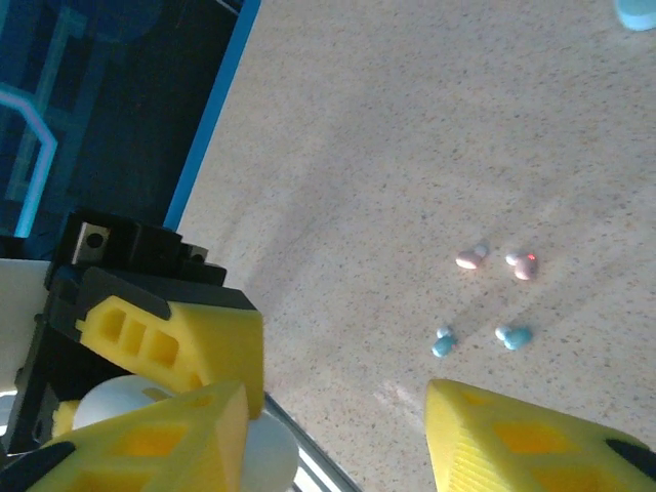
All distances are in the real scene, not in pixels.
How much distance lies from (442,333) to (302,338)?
185 mm

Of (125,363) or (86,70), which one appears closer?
(125,363)

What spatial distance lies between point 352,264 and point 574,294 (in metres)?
0.224

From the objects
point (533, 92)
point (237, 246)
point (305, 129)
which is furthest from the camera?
point (237, 246)

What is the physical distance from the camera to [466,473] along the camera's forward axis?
0.067 m

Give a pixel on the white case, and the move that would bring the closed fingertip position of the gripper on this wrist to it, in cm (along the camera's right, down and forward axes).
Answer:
(115, 398), offset (-5.9, 0.5, 1.3)

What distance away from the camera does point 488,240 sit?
367 millimetres

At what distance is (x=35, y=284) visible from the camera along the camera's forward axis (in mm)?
151

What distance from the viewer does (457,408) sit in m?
0.073

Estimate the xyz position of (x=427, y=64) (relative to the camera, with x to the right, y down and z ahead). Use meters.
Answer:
(0.109, -0.206, 0.442)

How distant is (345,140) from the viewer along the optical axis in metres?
0.502

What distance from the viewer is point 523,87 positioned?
370 millimetres

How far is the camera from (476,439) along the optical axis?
63 mm

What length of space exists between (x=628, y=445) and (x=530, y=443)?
0.048ft

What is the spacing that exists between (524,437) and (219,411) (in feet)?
0.180

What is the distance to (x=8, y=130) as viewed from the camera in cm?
58.2

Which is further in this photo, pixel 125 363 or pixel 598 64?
pixel 598 64

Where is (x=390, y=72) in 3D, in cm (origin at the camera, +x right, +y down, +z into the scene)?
(7.2, -21.1, 47.4)
